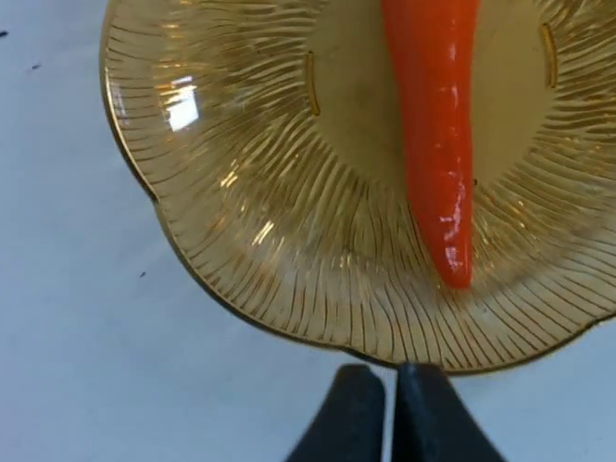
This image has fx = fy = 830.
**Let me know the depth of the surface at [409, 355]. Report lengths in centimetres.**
It's 30.6 cm away.

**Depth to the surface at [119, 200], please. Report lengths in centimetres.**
Its depth is about 35.3 cm.

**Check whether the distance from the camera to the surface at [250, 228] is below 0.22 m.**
nope

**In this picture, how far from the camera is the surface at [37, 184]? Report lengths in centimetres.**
Estimated at 35.6 cm.

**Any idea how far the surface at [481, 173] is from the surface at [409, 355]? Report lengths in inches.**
About 3.3 in apart.

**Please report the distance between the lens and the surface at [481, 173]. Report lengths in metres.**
Depth: 0.338 m.

